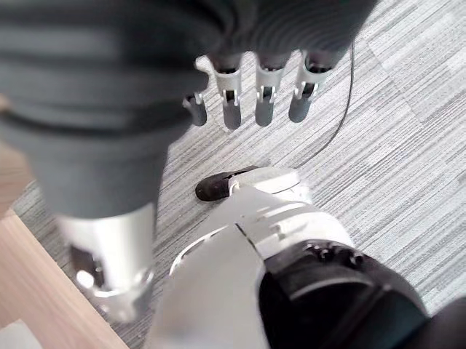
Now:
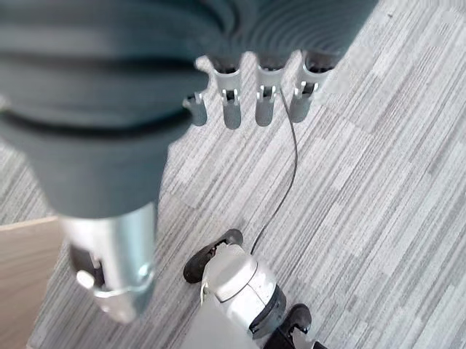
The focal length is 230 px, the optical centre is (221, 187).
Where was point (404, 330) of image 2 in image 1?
hidden
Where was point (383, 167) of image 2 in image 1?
[416, 160]
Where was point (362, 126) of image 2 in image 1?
[416, 113]
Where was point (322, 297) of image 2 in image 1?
hidden
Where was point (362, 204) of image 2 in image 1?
[384, 189]
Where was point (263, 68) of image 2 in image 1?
on the gripper
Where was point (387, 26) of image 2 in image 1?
out of view
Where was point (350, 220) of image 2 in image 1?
[367, 200]
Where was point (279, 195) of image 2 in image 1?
[312, 150]
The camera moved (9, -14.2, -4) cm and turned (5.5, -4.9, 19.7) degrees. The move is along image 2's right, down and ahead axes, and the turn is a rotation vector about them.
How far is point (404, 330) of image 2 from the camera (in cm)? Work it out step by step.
Match in image 1: hidden, so can't triangulate
Estimated depth ≈ 64.8 cm
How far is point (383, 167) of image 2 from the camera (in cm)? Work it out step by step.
Match in image 1: (416, 160)
Lens distortion: small
With the camera's turn undone = (416, 160) rotated by (-5.5, 4.9, -19.7) degrees = (429, 110)
Disparity in y = 110 − 167 = -57 px
Pixels from centre = 110 − 187 = -77 px
Depth = (focal length × move down − pixels from centre × move ahead) ÷ disparity = (230 × (-14.2) − (-77) × (-4)) ÷ (-57) = (-3266 − 308) ÷ (-57) = -3574 ÷ (-57) = 62.7 cm
